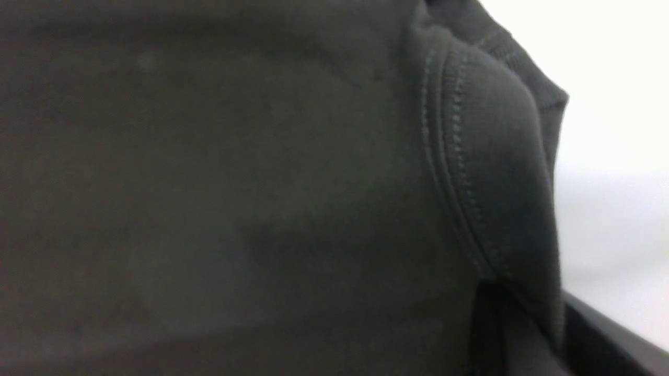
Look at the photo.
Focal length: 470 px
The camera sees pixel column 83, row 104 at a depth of 6 inches.
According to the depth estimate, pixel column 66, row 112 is 6 inches from the camera.
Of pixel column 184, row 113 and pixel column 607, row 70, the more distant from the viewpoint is pixel column 184, row 113.
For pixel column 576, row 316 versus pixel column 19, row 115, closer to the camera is pixel column 576, row 316.
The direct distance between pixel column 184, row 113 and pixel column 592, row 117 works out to 5 inches.
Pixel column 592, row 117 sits 5 inches from the camera.
